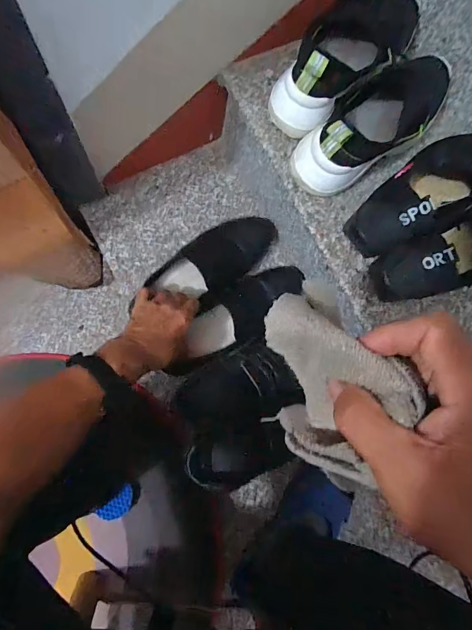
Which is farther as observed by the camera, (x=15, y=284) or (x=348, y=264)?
(x=15, y=284)

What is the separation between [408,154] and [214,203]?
0.32 metres

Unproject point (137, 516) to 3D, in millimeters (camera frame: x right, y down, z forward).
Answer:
(-188, 385, 703)

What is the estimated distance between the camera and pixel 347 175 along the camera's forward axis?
0.46m

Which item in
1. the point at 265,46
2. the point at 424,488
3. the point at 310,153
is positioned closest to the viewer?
the point at 424,488

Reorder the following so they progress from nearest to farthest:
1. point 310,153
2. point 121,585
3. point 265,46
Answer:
point 310,153, point 265,46, point 121,585

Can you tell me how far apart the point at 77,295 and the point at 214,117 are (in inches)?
17.07

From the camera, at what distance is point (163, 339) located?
1.530 ft

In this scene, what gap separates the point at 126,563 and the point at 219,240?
615mm

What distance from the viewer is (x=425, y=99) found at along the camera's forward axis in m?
0.49

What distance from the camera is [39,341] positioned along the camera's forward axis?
72.9 cm

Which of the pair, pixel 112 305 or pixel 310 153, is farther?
pixel 112 305

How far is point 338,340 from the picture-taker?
7.89 inches

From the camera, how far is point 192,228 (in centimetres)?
64.7

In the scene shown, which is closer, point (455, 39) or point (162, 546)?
point (455, 39)

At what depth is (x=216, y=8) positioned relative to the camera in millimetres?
620

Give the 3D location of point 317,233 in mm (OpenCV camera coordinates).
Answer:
(111, -111, 496)

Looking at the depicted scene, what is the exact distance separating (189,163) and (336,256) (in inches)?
13.26

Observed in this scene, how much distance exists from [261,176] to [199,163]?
0.13m

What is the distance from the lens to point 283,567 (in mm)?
556

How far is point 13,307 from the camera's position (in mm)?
731

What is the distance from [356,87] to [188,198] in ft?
1.03

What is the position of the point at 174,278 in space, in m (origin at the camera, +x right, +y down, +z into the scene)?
(-0.096, -0.058, 0.580)
